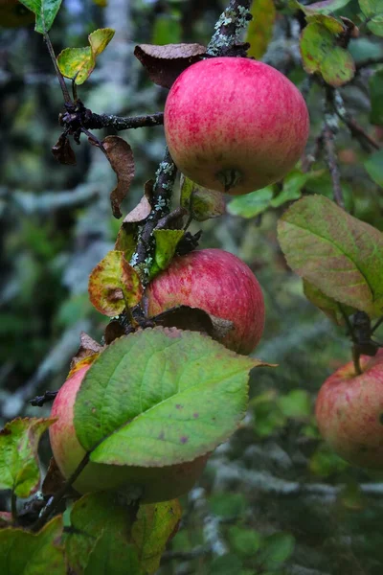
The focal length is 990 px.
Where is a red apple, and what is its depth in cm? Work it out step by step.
Pixel: (110, 472)
Edge pixels: (51, 415), (177, 495)
Apparent size = sqrt((177 - 51)^2 + (495 - 415)^2) = 149 px
Physical size: about 6.5 cm
Distance from the camera = focal length * physical size / apparent size = 990 * 6.5 / 149 = 43.2 cm
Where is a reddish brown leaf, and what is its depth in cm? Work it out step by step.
Pixel: (121, 169)
Edge pixels: (118, 136), (121, 216)
Apparent size = sqrt((121 - 118)^2 + (216 - 136)^2) = 80 px
Physical size: about 3.9 cm
Distance from the camera = focal length * physical size / apparent size = 990 * 3.9 / 80 = 48.3 cm
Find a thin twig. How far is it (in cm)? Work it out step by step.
Pixel: (124, 121)
Edge pixels: (86, 124), (163, 120)
Apparent size = sqrt((163 - 86)^2 + (124 - 120)^2) = 77 px
Physical size: about 3.8 cm
Distance from the camera = focal length * physical size / apparent size = 990 * 3.8 / 77 = 48.9 cm
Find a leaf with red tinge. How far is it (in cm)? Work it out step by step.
Pixel: (160, 398)
Edge pixels: (76, 425), (261, 363)
Apparent size = sqrt((261 - 76)^2 + (425 - 363)^2) = 195 px
Physical size: about 8.3 cm
Distance from the camera = focal length * physical size / apparent size = 990 * 8.3 / 195 = 42.1 cm
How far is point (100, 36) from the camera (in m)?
0.487
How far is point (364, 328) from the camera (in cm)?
57.6
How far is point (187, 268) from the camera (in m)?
0.487
